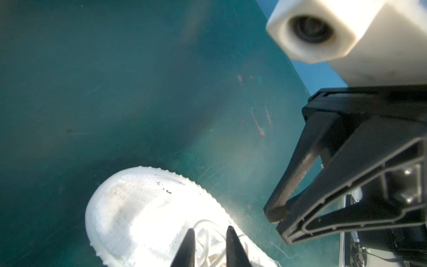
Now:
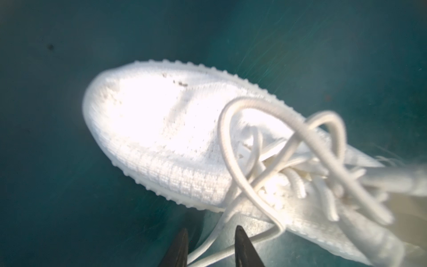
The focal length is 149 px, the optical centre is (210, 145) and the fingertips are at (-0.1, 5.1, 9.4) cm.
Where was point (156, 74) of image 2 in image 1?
[153, 181]
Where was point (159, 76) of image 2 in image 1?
[155, 184]
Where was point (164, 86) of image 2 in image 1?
[156, 191]
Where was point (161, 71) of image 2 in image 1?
[157, 179]
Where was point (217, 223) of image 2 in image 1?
out of view
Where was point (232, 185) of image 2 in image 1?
out of view
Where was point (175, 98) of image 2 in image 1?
[161, 200]
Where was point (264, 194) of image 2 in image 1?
out of view
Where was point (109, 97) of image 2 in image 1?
[117, 194]
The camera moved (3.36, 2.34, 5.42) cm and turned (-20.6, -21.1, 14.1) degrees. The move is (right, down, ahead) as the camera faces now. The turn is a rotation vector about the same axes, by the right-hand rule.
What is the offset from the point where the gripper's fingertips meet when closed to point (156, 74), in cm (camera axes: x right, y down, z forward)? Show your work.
Match in image 1: (153, 181)
Lens distortion: small
Without the rotation = (153, 181) rotated by (20.6, 21.1, -14.1) degrees = (214, 131)
Shift in x = 214 - 156 = 58 px
Pixels from centre = 214 - 210 = 4 px
Depth = (focal length * move right - pixels from centre * move ahead) / shift = (149 * 3.36 - 4 * 5.42) / 58 = (500.64 - 21.68) / 58 = 478.96 / 58 = 8.3 cm
Right of the camera: about -3.0 cm
Down from the camera: about -3.7 cm
From the fingertips = (right, down, depth) - fingertips = (-3.0, -3.7, 8.3) - (-0.1, 5.1, 9.4) = (-2.9, -8.8, -1.1) cm
If I closed now, would that point be between the fingertips? no
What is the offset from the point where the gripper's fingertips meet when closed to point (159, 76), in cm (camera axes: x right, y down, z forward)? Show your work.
Match in image 1: (155, 184)
Lens distortion: small, but non-square pixels can throw off triangulation
Depth by eye: about 8.9 cm
Right of the camera: about -3.1 cm
Down from the camera: about -3.8 cm
From the fingertips = (right, down, depth) - fingertips = (-3.1, -3.8, 8.9) - (-0.1, 5.1, 9.4) = (-3.0, -8.9, -0.5) cm
If I closed now, would that point be between the fingertips? no
